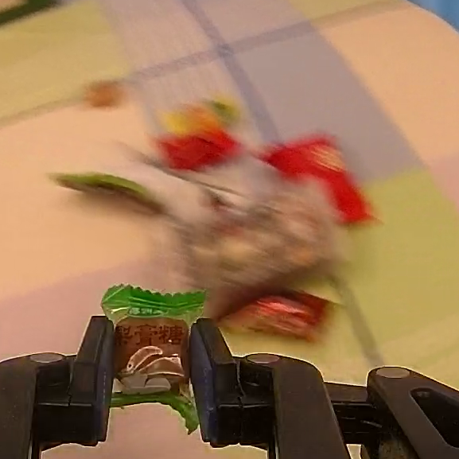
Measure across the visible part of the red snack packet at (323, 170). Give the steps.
Actual size ~ 5.5 cm
Opposite edges: (290, 143), (368, 207)
Size in the image = sqrt((368 - 290)**2 + (207 - 143)**2) = 101 px
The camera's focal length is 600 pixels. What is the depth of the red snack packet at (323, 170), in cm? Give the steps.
Distance from the camera = focal length * actual size / size in the image = 600 * 5.5 / 101 = 32.7 cm
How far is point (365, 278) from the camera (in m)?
0.276
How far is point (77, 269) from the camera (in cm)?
32.4
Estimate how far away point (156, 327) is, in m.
0.142
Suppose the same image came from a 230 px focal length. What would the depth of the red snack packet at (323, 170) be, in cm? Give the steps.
Distance from the camera = focal length * actual size / size in the image = 230 * 5.5 / 101 = 12.5 cm
